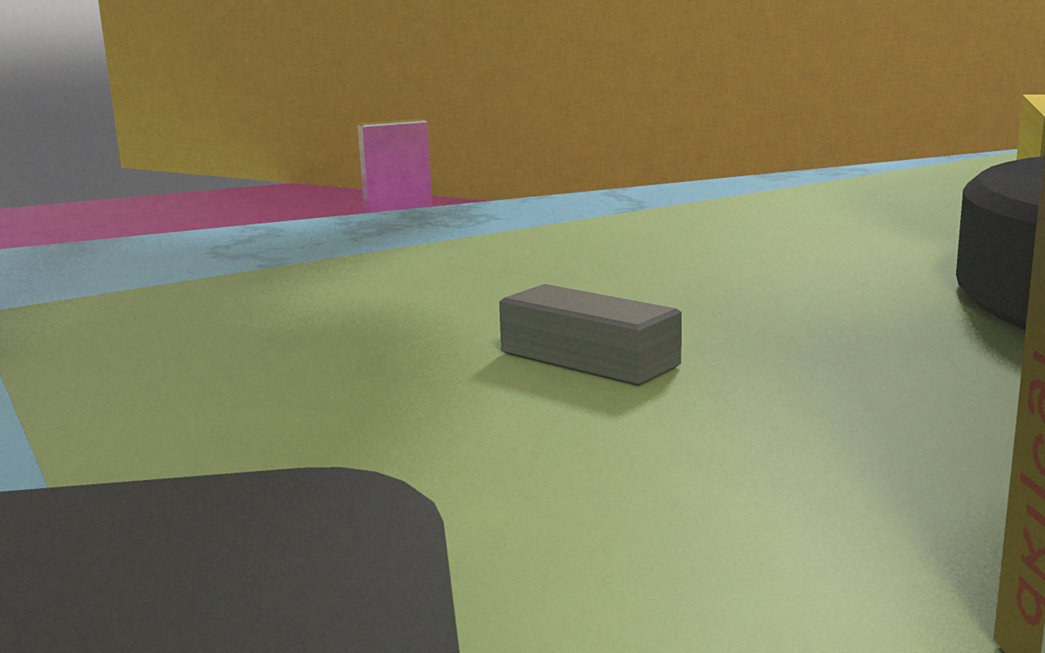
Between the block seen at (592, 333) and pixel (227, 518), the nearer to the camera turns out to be pixel (227, 518).
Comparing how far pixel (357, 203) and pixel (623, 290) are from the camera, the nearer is pixel (623, 290).
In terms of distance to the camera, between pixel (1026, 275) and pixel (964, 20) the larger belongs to pixel (964, 20).
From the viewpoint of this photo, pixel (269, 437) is 254 millimetres away.
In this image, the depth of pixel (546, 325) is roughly 291 millimetres.
